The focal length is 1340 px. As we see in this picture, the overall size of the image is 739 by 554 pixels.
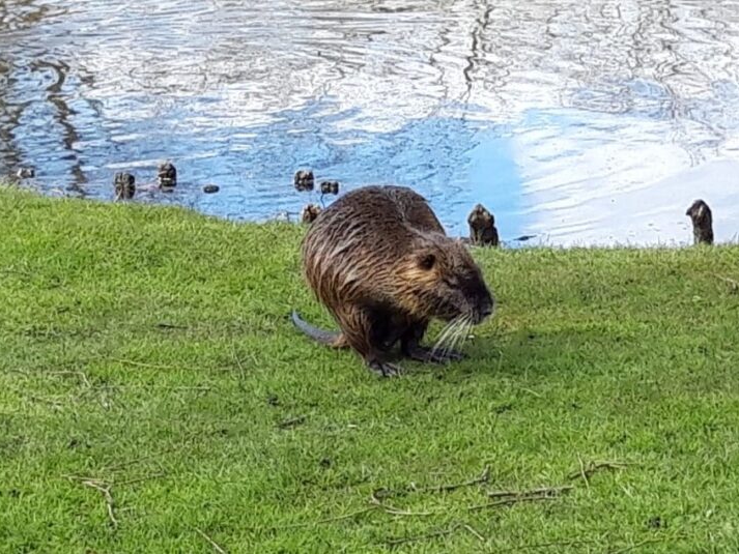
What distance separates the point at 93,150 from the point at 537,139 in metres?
3.70

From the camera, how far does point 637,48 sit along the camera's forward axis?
14434 millimetres

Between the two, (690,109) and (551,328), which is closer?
(551,328)

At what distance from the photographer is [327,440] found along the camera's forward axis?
3.99m

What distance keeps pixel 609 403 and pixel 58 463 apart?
1.69m

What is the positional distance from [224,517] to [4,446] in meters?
0.86

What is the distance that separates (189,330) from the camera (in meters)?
5.21

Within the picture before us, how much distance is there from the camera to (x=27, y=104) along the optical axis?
12.7 meters

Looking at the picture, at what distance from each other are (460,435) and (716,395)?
85cm

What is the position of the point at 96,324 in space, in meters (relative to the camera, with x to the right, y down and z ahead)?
(-1.08, 0.19, 5.29)

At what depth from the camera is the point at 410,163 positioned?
1062cm

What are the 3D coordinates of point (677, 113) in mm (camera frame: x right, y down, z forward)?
(2716, -1445, 11795)

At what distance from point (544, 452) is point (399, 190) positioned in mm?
1450

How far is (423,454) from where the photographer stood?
3.88 m

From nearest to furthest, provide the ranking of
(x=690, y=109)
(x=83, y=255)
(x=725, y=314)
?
(x=725, y=314) < (x=83, y=255) < (x=690, y=109)

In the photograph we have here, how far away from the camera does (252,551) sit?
332cm

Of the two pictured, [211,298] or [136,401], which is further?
[211,298]

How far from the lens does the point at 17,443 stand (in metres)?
4.00

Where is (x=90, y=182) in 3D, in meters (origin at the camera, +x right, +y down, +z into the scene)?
(-2.15, -0.73, 10.35)

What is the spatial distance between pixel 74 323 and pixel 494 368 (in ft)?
5.68

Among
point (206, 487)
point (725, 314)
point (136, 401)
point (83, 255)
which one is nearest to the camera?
point (206, 487)

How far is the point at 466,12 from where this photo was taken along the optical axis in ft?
55.3

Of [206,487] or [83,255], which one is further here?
[83,255]
